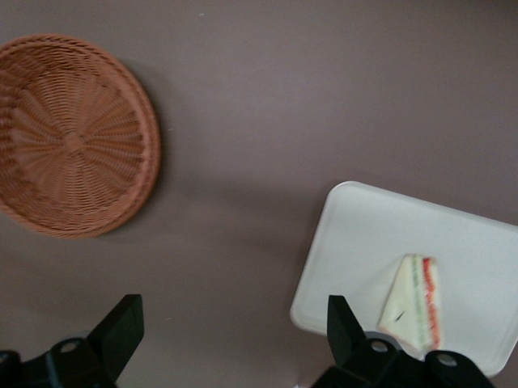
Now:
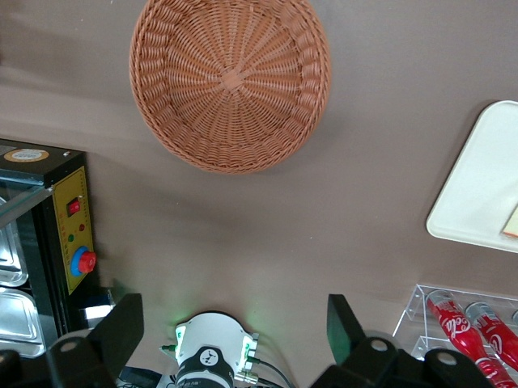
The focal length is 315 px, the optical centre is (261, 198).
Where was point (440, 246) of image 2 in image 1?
[315, 339]
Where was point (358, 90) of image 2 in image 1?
[204, 162]
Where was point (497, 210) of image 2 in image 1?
[368, 300]
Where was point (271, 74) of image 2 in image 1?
[113, 140]
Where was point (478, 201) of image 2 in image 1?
[346, 289]
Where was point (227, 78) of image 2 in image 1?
[68, 141]
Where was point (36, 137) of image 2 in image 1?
out of view
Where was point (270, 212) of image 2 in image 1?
[122, 286]
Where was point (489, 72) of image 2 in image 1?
[331, 152]
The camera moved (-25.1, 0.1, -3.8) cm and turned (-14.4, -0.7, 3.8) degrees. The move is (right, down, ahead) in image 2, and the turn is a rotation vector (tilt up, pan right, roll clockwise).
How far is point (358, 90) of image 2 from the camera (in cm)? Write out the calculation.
In image 1: (204, 162)
Lens distortion: small
With the camera's turn undone = (204, 162) rotated by (14.4, 0.7, -3.8) degrees = (199, 82)
Parallax in x = 199 − 358 = -159 px
Pixels from centre = 199 − 261 = -62 px
Depth = (focal length × move right − pixels from centre × move ahead) ÷ parallax = (315 × (-25.1) − (-62) × (-3.8)) ÷ (-159) = (-7906.5 − 235.6) ÷ (-159) = -8142.1 ÷ (-159) = 51.2 cm
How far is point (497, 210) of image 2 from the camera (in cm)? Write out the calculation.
In image 1: (368, 300)
Lens distortion: small
With the camera's turn undone = (368, 300) rotated by (14.4, 0.7, -3.8) degrees = (371, 211)
Parallax in x = 371 − 497 = -126 px
Pixels from centre = 371 − 261 = 110 px
Depth = (focal length × move right − pixels from centre × move ahead) ÷ parallax = (315 × (-25.1) − 110 × (-3.8)) ÷ (-126) = (-7906.5 − (-418)) ÷ (-126) = -7488.5 ÷ (-126) = 59.4 cm
